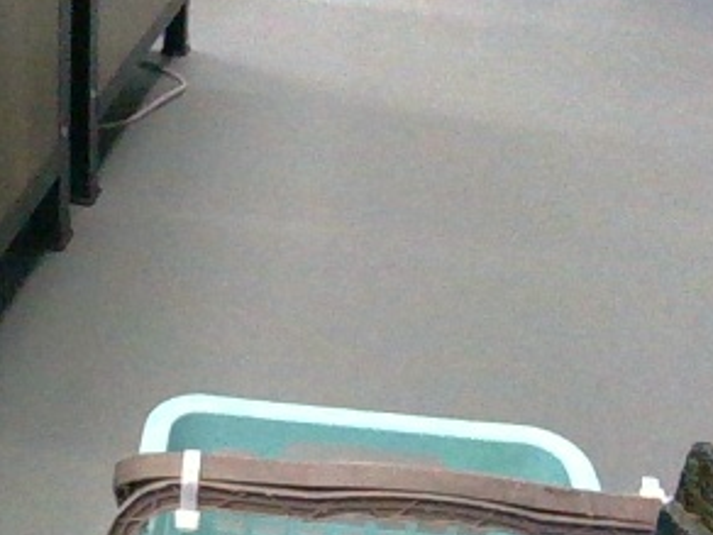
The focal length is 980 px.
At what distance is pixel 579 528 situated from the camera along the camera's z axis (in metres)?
0.448

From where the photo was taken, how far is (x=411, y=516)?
17.47 inches

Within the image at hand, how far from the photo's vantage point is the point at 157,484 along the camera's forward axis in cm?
42.8

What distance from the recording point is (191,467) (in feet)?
1.426

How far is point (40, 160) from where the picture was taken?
1.059 m
